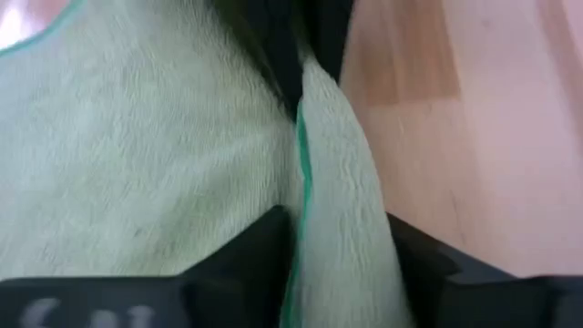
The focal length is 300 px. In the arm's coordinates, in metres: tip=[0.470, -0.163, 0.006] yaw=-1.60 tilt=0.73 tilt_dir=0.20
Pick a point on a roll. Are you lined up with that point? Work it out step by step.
Roll: pixel (337, 227)
Where the gripper would land if lowered vertically: (321, 218)
Gap right in the picture ~ 0.007 m
Gap up in the picture ~ -0.006 m
Picture right, in the arm's axes = (cos(yaw), sin(yaw)) = (cos(-1.60), sin(-1.60)) = (-0.029, -1.000)
Picture up, in the arm's axes = (-sin(yaw), cos(yaw)) = (1.000, -0.029)
Move = gap right * picture right + gap up * picture up = 0.007 * (-0.029, -1.000) + (-0.006) * (1.000, -0.029) = (-0.006, -0.007) m
Goal = tip + move = (0.470, -0.163) + (-0.006, -0.007) = (0.464, -0.170) m
Length of the move = sqrt((-0.006)**2 + (-0.007)**2) = 0.009 m
Lined up (within 0.02 m)? 0.009 < 0.02, so yes
